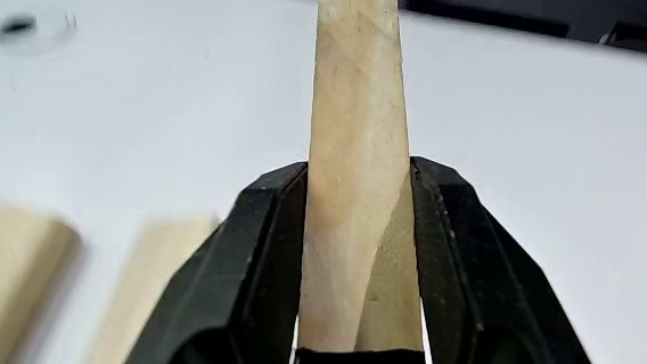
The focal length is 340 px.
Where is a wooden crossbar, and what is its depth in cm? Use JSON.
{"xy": [357, 89], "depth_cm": 10.8}
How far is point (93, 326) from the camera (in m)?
0.160
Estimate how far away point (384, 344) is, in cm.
7.7
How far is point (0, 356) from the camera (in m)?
0.135
